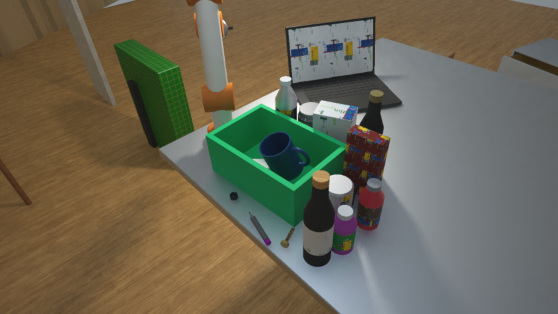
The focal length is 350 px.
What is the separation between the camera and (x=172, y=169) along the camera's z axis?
6.769 feet

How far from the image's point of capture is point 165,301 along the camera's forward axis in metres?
1.44

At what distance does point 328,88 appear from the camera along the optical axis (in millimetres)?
1264

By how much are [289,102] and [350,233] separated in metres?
0.41

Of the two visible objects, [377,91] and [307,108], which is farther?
[307,108]

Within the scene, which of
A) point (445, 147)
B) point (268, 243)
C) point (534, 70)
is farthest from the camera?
point (534, 70)

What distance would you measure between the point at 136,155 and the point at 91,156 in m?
0.29

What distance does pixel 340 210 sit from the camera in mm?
698

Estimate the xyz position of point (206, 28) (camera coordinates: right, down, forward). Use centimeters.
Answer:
(-18.4, -32.5, 88.8)

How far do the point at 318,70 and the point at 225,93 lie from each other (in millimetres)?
462

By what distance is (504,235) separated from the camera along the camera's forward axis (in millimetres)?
771

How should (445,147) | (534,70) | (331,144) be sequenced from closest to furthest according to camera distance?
(331,144) → (445,147) → (534,70)

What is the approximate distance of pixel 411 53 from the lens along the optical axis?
1494 mm

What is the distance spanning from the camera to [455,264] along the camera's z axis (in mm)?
722

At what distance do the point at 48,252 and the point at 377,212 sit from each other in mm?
1608

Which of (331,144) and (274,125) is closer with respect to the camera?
(331,144)

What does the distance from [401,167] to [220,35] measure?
1.961 ft

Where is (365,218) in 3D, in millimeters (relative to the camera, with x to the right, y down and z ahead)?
(191, 137, 773)

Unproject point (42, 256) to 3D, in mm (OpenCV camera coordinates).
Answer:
(-1102, 462, 1633)

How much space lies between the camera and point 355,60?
51.45 inches

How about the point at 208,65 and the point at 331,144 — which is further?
the point at 208,65

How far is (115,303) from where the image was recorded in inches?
56.85

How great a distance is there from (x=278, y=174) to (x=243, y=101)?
1.84 metres
